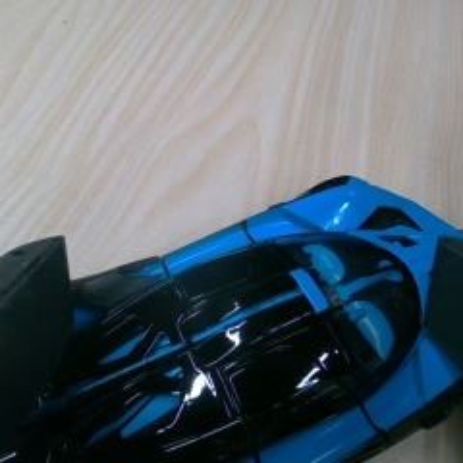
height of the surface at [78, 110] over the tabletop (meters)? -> 0.000 metres
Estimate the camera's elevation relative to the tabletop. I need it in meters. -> 0.117 metres
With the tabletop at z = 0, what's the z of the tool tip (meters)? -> 0.021 metres
